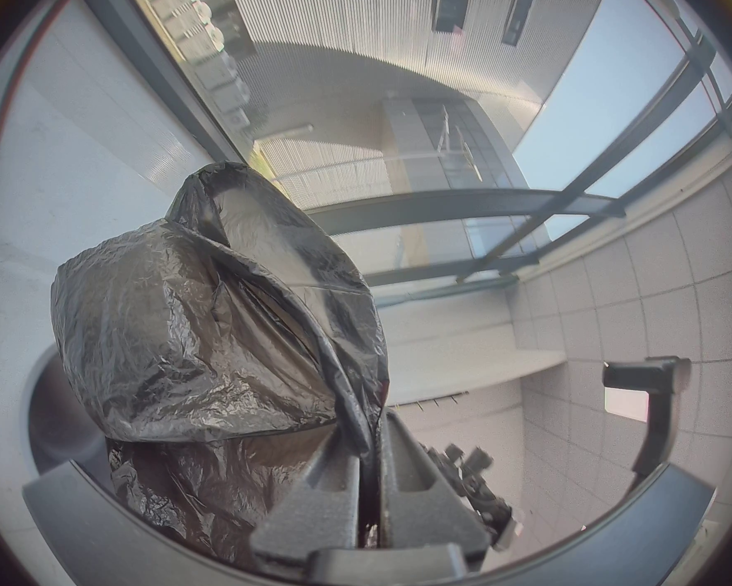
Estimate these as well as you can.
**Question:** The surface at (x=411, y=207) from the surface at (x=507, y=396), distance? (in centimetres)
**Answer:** 374.5

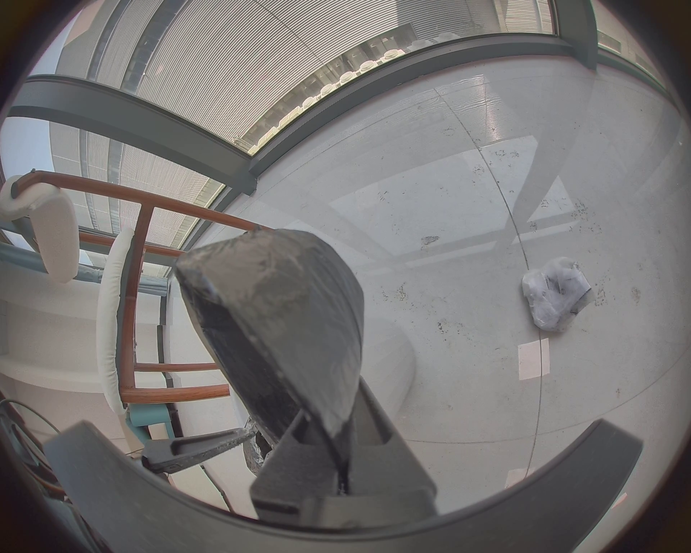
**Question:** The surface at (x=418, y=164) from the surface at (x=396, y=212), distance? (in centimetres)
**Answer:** 12.7

